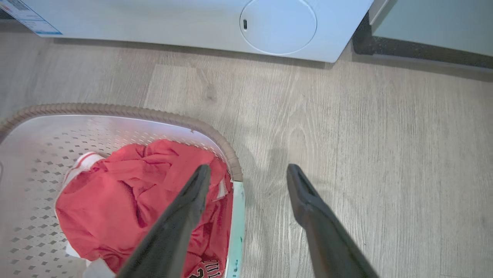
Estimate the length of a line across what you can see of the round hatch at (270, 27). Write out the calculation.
True size ≈ 10.6 cm
Edges: (241, 27), (316, 27)
Size in the image = 316 - 241 = 75 px
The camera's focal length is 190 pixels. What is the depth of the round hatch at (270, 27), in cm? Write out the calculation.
Distance = focal length * true size / size in the image = 190 * 10.6 / 75 = 26.9 cm
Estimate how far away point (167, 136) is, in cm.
24.1
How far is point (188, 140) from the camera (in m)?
0.236
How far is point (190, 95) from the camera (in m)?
0.360
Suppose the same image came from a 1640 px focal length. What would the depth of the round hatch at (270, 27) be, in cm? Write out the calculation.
Distance = focal length * true size / size in the image = 1640 * 10.6 / 75 = 231.8 cm
